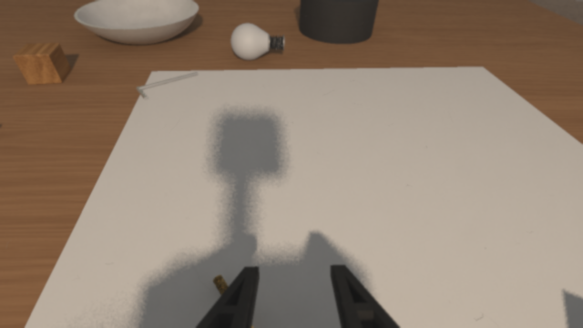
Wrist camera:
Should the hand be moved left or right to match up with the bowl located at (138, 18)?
Left!
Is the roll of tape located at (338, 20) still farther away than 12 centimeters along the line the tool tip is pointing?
Yes.
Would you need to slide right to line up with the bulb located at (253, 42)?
No.
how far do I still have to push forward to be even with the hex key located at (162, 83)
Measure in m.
0.194 meters ahead.
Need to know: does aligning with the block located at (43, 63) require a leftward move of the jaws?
Yes.
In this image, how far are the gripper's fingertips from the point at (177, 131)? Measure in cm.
I estimate 16.3 centimeters.
